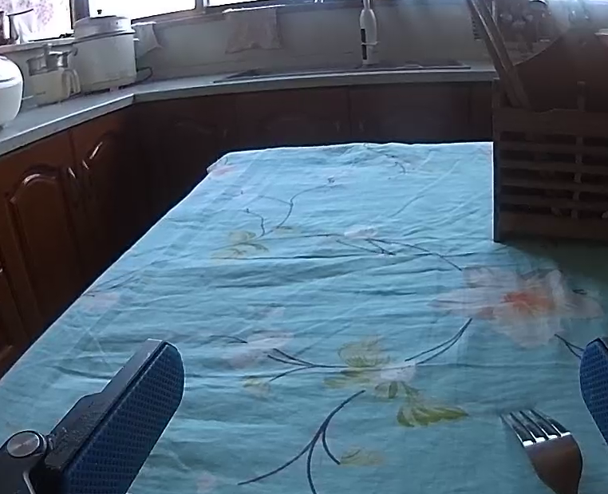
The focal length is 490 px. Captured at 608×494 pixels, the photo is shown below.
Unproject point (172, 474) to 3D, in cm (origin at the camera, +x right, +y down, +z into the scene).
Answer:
(-6.3, 10.5, 20.6)

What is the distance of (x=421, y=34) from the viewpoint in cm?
170.7

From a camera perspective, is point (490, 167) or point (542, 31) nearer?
point (490, 167)

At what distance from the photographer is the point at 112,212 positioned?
140.8cm

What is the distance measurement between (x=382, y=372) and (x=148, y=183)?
148.5 cm

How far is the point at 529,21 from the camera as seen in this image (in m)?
1.48

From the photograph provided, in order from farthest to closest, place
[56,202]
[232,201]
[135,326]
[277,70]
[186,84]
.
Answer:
[277,70] > [186,84] > [56,202] > [232,201] > [135,326]

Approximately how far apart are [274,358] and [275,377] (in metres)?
0.02

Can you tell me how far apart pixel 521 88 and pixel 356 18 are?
1601mm

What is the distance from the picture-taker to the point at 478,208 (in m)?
0.47

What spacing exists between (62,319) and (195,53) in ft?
6.01

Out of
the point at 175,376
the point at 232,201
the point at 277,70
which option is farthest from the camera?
the point at 277,70

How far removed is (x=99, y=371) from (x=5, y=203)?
0.90m

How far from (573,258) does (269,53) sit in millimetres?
1746

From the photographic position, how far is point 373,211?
0.48 meters

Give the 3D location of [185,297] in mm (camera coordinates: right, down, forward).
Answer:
(-88, 38, 358)

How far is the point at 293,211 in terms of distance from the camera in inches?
20.05

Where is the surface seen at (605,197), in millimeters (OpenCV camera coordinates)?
(240, -36, 340)

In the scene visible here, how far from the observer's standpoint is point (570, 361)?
0.793ft

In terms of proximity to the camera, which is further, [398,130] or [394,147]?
[398,130]

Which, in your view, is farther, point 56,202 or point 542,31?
point 542,31

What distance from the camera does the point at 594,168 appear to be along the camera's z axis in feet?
1.09

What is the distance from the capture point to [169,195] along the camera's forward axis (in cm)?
160.8
